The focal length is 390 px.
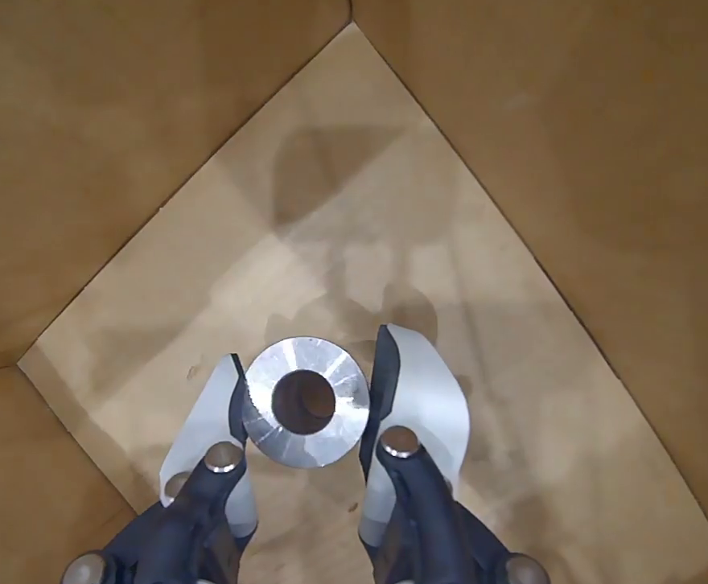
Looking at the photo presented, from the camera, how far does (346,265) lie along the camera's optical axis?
0.17m

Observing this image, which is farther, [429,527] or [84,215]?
[84,215]

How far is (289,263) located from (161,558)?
12.4 centimetres

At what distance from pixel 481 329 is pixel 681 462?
9.5 cm

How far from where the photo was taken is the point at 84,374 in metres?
0.18

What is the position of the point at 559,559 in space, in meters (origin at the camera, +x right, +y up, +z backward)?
(0.092, -0.120, -0.164)

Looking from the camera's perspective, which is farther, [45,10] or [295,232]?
[295,232]

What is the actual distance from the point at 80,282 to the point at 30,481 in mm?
92

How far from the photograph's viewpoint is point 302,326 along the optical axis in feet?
0.56

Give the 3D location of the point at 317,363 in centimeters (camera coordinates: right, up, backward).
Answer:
(-1.1, -2.2, -10.9)

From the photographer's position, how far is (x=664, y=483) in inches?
6.31

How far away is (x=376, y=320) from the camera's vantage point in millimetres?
166

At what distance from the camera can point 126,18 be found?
9.6 centimetres

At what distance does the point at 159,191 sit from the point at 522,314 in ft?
0.52

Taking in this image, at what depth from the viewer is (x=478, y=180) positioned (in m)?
0.16

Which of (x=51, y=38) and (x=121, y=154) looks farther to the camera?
(x=121, y=154)

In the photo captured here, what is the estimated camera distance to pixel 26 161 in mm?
105

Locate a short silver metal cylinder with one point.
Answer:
(335,379)
